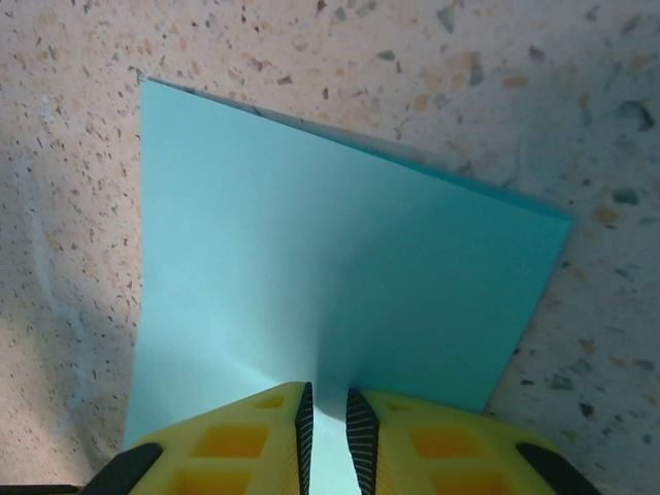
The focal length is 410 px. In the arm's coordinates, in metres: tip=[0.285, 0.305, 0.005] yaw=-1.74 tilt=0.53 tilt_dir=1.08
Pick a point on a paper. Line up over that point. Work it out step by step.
Paper: pixel (305, 258)
Where the gripper would land: (337, 401)
Error right in the picture ≈ -0.007 m
Error up in the picture ≈ 0.034 m
Picture right, in the arm's axes = (cos(yaw), sin(yaw)) = (cos(-1.74), sin(-1.74)) = (-0.168, -0.986)
Picture up, in the arm's axes = (-sin(yaw), cos(yaw)) = (0.986, -0.168)
Move = error right * picture right + error up * picture up = -0.007 * (-0.168, -0.986) + 0.034 * (0.986, -0.168) = (0.035, 0.001) m
New position = tip + move = (0.285, 0.305) + (0.035, 0.001) = (0.320, 0.306) m
Distance to move = sqrt(0.035^2 + 0.001^2) = 0.035 m
Already lined up (within 0.02 m)? 0.035 >= 0.02, so no
